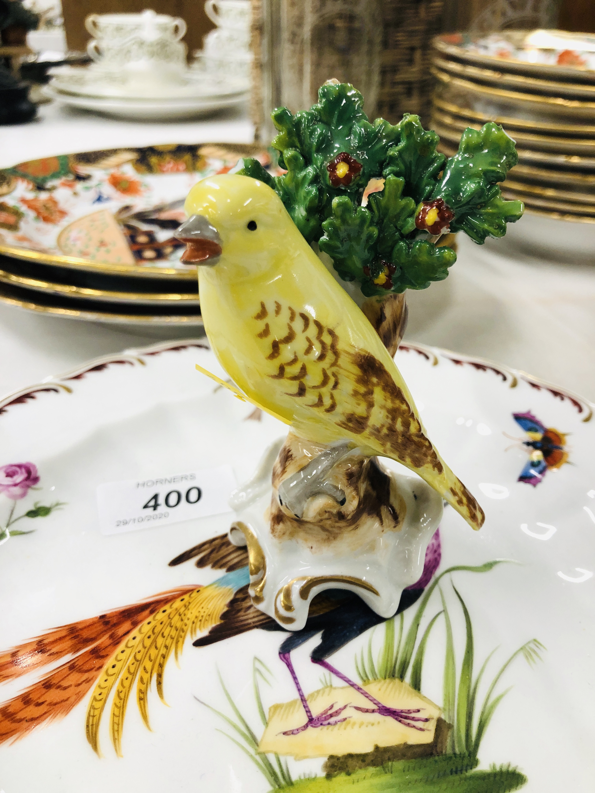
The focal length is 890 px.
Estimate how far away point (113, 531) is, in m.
0.341
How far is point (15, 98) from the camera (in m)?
0.760
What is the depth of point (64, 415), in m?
0.380
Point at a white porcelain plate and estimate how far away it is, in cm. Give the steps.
Location: (148, 105)
Edges: (43, 91), (245, 101)
Size in the image = √((245 − 43)² + (101 − 91)²) = 202 px
Physical size ≈ 18.0 cm
Depth = focal length × physical size ÷ size in the image = 890 × 18.0 ÷ 202 = 79.3 cm
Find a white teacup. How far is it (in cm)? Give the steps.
Location: (138, 54)
Edges: (88, 53), (185, 55)
Size in the image = √((185 − 88)² + (55 − 53)²) = 97 px
Physical size ≈ 8.8 cm
Depth = focal length × physical size ÷ size in the image = 890 × 8.8 ÷ 97 = 80.7 cm
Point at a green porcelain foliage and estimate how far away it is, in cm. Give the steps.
Location: (401, 190)
Edges: (247, 159), (513, 221)
Size in the image = √((513 − 247)² + (221 − 159)²) = 273 px
Physical size ≈ 8.1 cm
Depth = focal length × physical size ÷ size in the image = 890 × 8.1 ÷ 273 = 26.4 cm
